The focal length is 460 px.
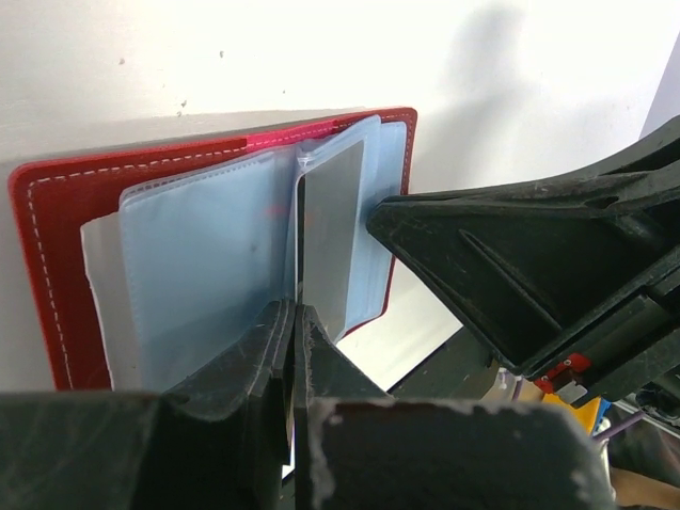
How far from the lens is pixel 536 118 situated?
0.315m

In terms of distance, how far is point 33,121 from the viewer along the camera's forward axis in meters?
0.093

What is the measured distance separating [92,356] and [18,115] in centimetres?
6.2

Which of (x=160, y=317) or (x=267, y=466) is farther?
(x=160, y=317)

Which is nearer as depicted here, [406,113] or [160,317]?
[160,317]

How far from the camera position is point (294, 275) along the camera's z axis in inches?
6.54

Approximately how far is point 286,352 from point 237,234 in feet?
0.159

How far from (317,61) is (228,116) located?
38mm

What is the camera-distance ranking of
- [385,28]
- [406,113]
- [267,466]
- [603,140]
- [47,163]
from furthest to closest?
1. [603,140]
2. [406,113]
3. [385,28]
4. [47,163]
5. [267,466]

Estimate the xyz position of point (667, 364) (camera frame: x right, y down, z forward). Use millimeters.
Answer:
(108, 36, 159)

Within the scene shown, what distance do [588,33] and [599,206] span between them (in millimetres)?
239

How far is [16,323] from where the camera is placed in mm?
105

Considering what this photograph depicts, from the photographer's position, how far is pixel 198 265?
131 millimetres

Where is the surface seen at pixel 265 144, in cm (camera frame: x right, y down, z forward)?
(-2.3, -3.4, 14.1)

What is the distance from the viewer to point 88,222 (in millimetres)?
107

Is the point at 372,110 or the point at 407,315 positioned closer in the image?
the point at 372,110

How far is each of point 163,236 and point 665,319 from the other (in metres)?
0.162

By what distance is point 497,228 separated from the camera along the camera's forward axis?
0.573 ft

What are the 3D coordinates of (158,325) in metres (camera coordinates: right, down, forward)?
(-0.052, 0.020, 0.128)

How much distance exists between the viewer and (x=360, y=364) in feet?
0.831

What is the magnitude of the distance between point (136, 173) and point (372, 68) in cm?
9.8

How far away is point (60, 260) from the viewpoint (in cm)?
10.5

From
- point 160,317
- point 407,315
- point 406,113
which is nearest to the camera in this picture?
point 160,317
